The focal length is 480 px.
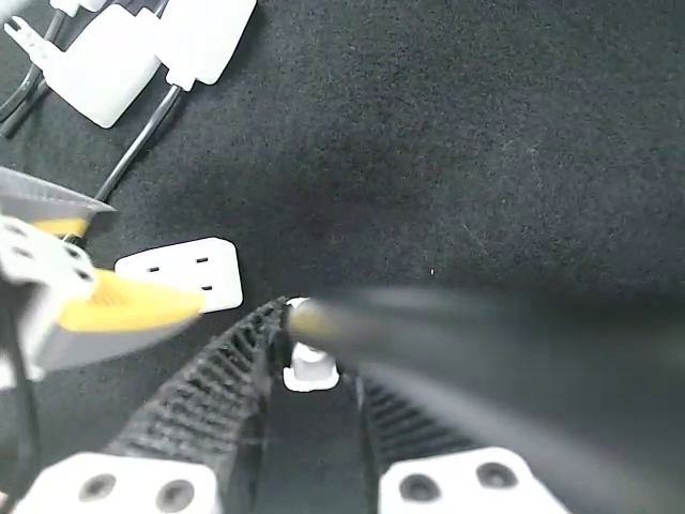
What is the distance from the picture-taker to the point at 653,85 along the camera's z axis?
7.93 inches

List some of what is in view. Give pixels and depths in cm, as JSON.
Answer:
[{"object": "white plug", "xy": [311, 373], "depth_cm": 12.1}]

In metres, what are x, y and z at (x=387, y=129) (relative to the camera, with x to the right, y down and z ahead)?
(0.023, -0.053, 0.215)

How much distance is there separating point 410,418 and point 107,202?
19.2 cm

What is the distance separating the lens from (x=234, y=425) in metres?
0.086

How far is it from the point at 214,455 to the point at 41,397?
185 millimetres

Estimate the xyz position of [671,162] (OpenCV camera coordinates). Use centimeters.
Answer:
(13.5, -3.5, 19.7)

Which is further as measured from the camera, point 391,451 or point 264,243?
point 264,243

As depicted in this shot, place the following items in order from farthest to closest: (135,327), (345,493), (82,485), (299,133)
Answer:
(299,133)
(345,493)
(135,327)
(82,485)

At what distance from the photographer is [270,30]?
0.228 m

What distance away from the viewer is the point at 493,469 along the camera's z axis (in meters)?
0.078

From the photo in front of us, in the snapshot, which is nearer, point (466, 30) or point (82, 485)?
point (82, 485)

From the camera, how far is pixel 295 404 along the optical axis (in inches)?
8.08

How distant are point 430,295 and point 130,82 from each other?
0.545 ft

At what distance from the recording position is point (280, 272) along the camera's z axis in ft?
0.700

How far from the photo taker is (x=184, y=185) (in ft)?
0.735

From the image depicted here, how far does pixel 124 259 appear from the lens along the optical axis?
205 millimetres

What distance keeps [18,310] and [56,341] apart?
1.3 centimetres
